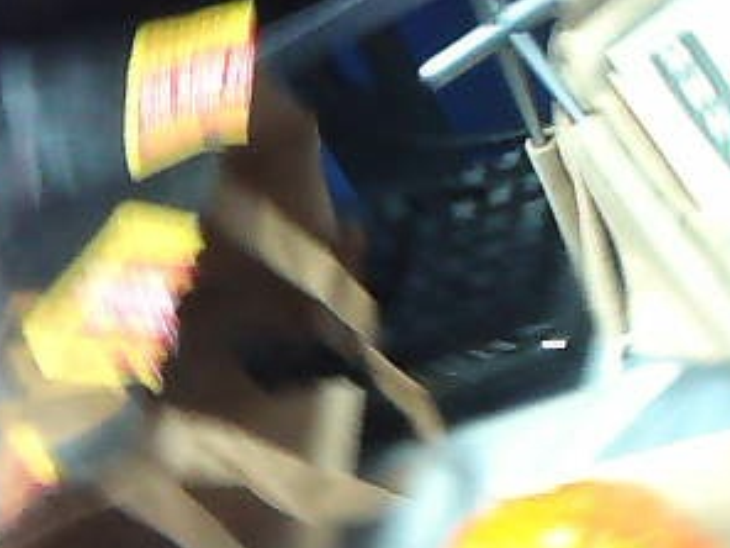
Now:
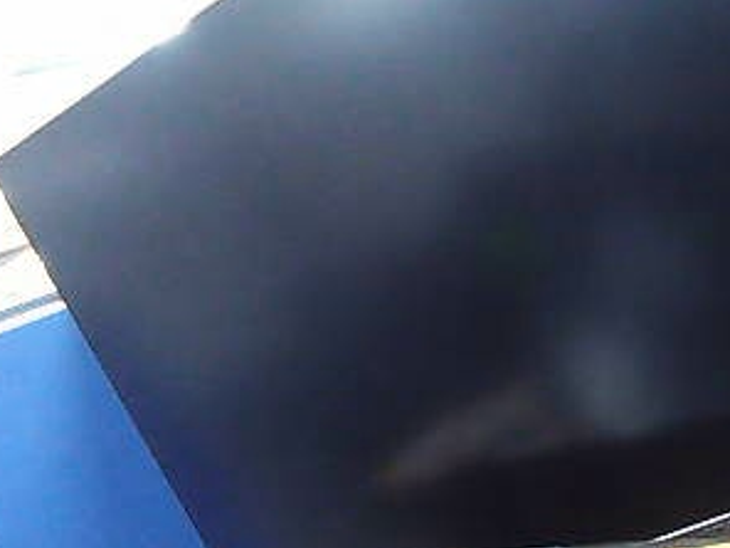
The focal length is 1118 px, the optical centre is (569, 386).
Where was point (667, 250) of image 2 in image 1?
out of view
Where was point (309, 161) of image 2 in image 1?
out of view
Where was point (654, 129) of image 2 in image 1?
out of view
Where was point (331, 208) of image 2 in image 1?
out of view
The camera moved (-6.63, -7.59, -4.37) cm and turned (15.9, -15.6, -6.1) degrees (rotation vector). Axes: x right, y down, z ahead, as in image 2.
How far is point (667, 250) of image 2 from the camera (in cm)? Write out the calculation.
Same point in image 1: out of view, so can't triangulate
Estimated depth ≈ 54.3 cm
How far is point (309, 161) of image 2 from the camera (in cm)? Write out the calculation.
Same point in image 1: out of view, so can't triangulate
Estimated depth ≈ 59.5 cm
